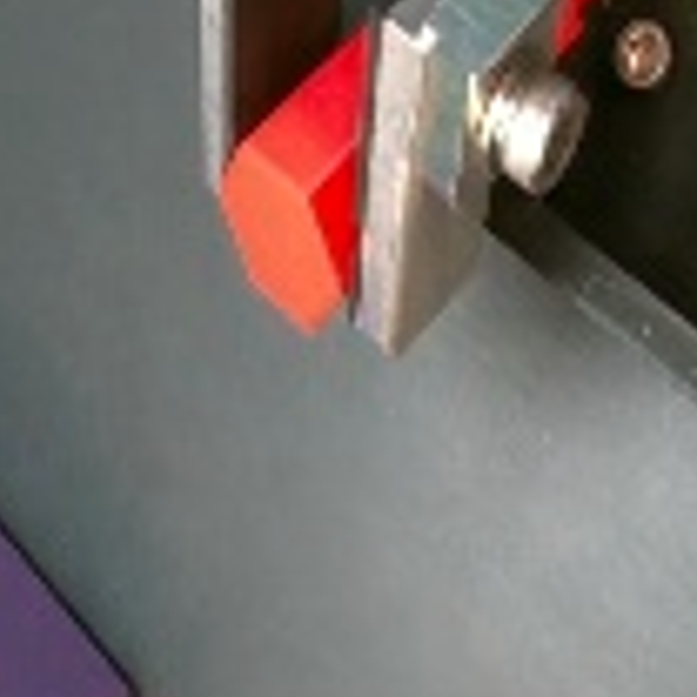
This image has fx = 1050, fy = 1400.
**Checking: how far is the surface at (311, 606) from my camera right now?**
23.5 centimetres.

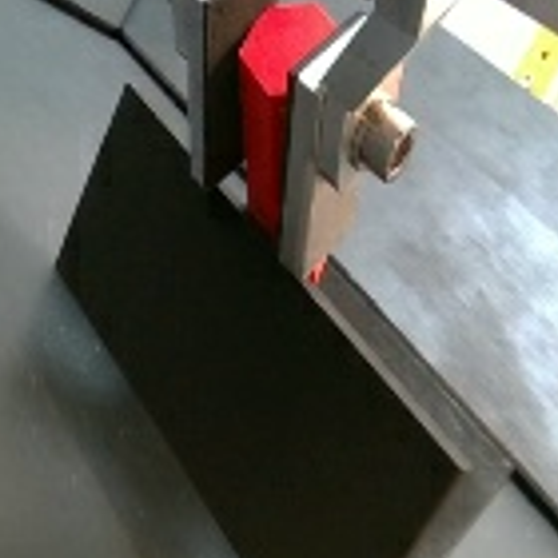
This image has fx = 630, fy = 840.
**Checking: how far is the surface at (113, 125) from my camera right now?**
17.9 centimetres.

